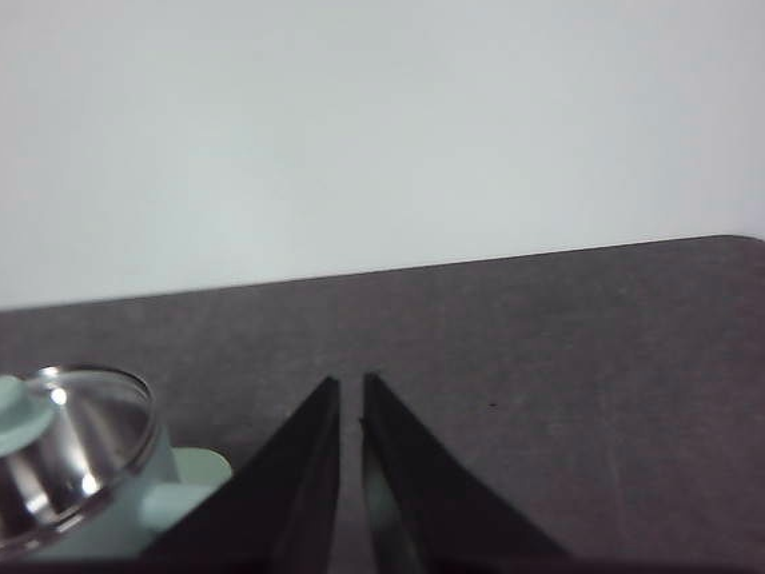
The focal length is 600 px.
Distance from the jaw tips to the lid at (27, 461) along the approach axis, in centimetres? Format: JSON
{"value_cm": 18.7}

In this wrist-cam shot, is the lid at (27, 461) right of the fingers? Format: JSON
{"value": false}

